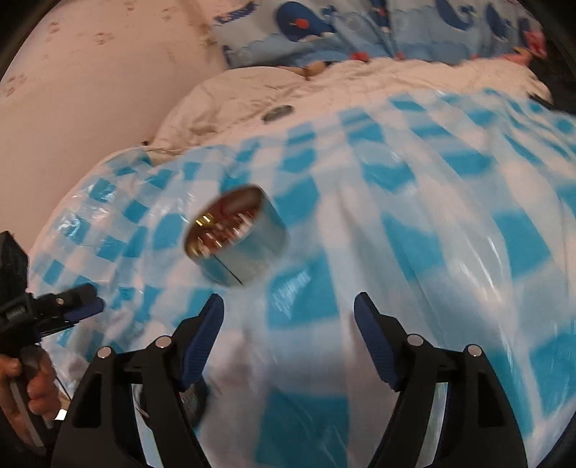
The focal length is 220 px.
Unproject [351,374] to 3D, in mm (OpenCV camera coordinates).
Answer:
(37, 80, 113)

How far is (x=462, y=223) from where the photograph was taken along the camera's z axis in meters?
0.130

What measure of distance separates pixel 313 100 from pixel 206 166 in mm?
437

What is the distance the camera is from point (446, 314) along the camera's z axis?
10.1cm

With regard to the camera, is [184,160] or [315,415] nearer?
[315,415]

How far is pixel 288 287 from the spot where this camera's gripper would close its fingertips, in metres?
0.047

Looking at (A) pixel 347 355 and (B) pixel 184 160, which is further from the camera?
(B) pixel 184 160

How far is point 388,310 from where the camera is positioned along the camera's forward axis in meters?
0.125

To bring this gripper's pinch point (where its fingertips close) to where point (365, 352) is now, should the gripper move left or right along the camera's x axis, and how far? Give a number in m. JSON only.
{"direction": "right", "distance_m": 0.046}

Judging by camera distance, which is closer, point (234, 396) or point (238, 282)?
point (234, 396)

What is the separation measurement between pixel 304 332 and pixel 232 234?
129 mm

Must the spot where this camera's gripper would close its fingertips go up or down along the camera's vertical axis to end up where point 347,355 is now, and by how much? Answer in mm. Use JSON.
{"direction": "down", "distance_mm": 34}

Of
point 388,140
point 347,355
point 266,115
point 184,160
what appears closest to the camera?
point 347,355

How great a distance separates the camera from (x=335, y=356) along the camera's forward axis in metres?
0.125

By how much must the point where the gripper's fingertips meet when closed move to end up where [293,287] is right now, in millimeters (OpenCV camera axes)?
(2, -1, 45)

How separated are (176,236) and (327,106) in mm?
493

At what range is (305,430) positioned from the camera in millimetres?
94

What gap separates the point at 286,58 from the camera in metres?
0.745

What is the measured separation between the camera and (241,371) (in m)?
0.139

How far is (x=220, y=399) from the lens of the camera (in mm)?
126

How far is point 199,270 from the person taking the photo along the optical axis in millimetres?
244

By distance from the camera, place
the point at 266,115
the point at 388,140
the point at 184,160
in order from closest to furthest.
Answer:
the point at 388,140 < the point at 184,160 < the point at 266,115

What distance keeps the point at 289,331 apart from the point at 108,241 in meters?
0.416

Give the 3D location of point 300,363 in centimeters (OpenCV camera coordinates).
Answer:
(0.8, 8.0, 13.1)

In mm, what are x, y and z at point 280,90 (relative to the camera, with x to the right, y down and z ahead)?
(-34, -586, 712)

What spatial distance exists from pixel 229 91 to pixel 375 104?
2.185 feet

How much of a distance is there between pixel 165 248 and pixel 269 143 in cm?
27.4
